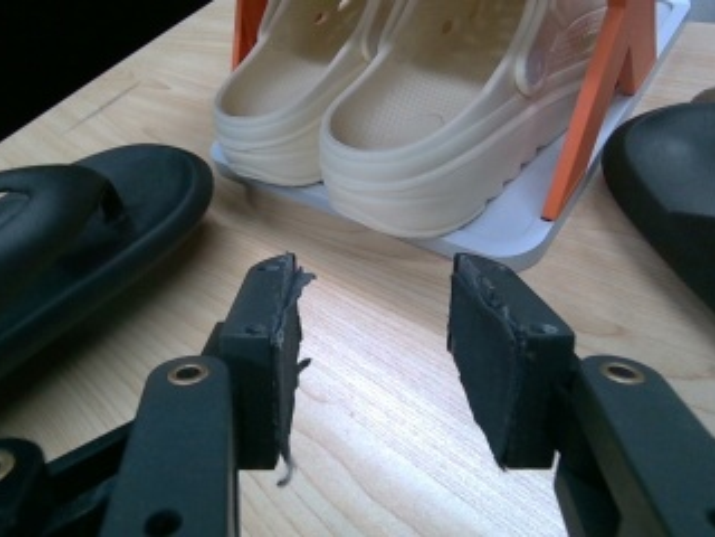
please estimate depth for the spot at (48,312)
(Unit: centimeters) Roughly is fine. 22 centimeters.
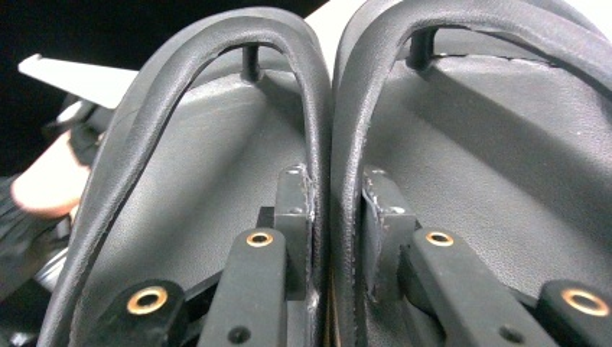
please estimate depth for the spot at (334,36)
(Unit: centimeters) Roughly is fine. 51 centimeters.
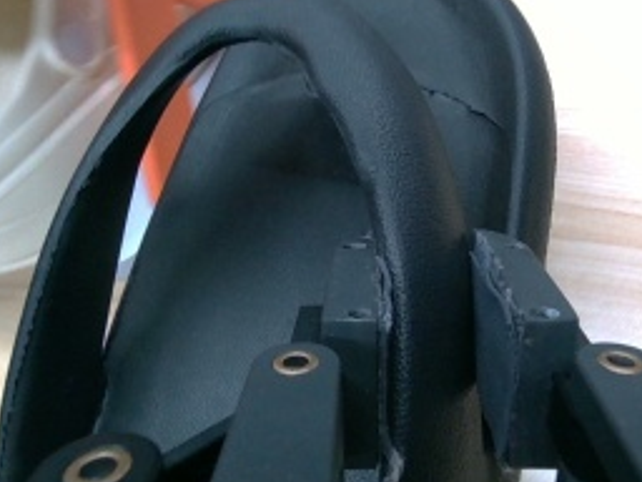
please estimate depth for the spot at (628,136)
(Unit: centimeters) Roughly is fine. 20 centimeters.
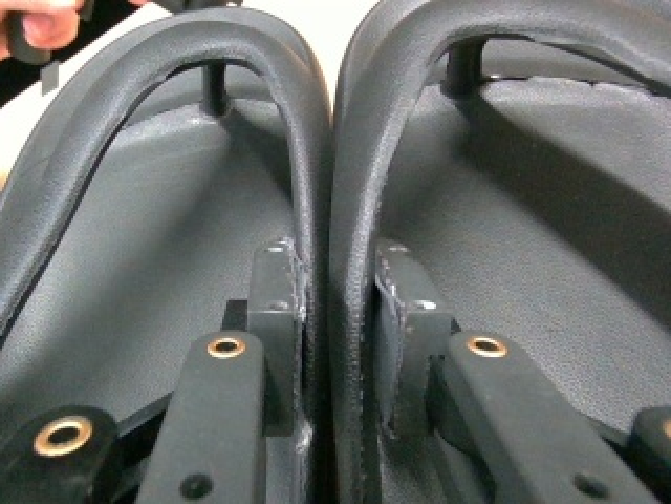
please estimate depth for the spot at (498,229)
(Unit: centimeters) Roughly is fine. 18 centimeters.
